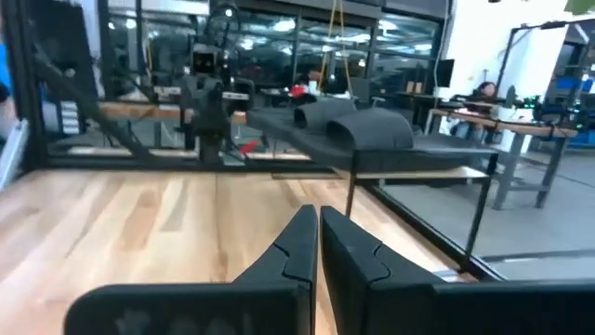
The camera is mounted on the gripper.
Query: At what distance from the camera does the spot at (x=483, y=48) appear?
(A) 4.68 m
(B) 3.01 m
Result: (A) 4.68 m
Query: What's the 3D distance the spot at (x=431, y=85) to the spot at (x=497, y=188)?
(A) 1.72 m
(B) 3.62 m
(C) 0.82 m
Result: (A) 1.72 m
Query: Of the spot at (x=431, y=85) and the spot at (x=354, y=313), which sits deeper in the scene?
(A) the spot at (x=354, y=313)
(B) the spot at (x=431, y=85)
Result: (B) the spot at (x=431, y=85)
